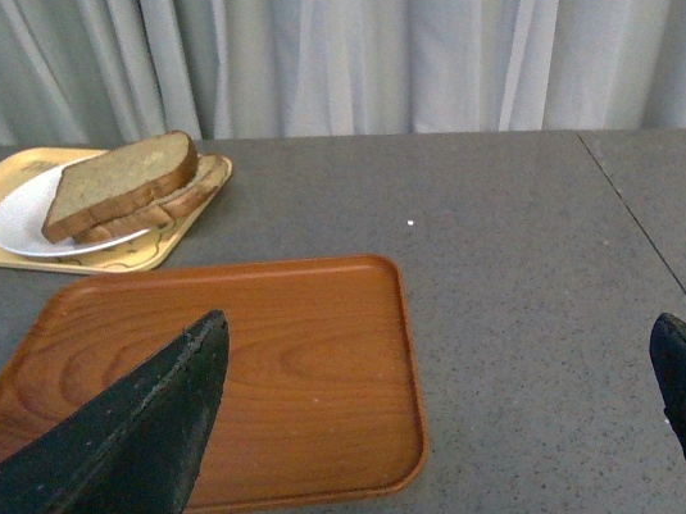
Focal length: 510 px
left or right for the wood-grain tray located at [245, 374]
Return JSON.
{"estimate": "left"}
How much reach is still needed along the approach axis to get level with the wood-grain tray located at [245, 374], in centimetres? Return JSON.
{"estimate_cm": 18.9}
